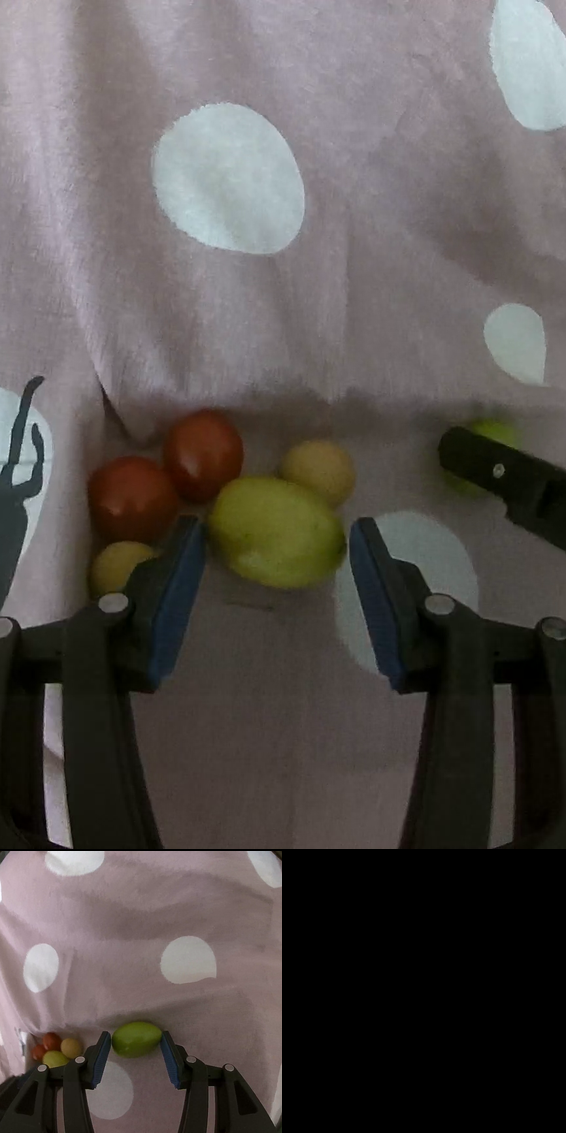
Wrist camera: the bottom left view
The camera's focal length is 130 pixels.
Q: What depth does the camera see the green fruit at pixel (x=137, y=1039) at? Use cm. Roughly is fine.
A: 10 cm
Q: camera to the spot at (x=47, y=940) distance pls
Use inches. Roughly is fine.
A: 6 in
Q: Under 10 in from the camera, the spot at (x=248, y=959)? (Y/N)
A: Y
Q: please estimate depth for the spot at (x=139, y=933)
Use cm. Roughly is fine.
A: 14 cm
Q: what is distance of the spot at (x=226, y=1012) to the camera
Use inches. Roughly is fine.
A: 4 in
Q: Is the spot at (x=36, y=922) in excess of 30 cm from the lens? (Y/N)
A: N
